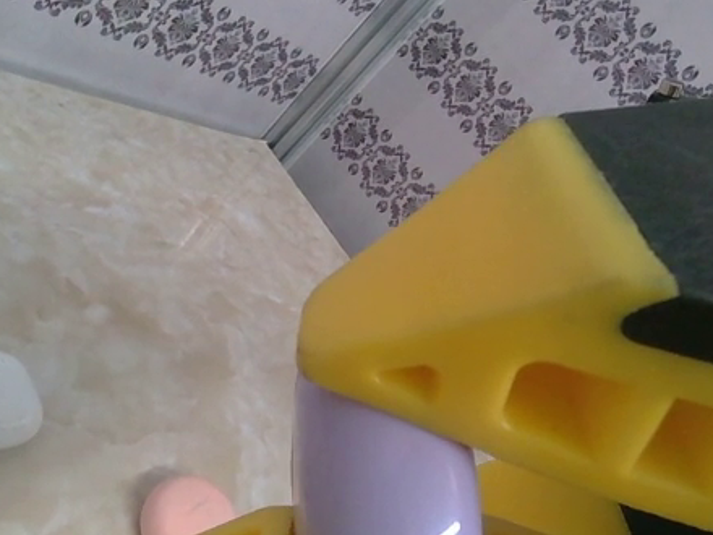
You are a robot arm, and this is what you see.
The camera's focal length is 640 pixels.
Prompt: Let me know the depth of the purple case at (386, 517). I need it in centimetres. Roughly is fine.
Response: 6

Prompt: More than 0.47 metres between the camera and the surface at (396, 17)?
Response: Yes.

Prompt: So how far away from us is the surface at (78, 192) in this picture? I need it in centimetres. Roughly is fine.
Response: 43

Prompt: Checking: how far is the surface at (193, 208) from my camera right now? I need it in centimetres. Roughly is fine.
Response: 53

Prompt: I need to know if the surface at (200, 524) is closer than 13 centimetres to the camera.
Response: No.

